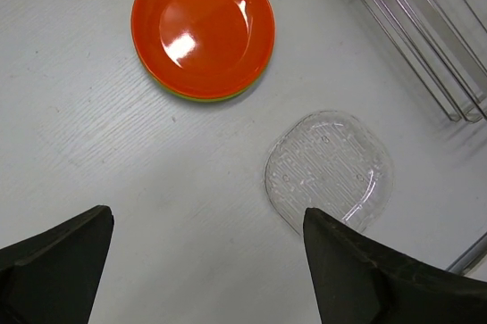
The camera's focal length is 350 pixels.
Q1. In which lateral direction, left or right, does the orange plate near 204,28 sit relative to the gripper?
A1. Left.

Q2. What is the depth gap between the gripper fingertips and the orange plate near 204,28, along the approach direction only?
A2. 28.5 centimetres.

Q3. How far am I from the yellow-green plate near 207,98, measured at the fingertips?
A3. 24.3 centimetres.

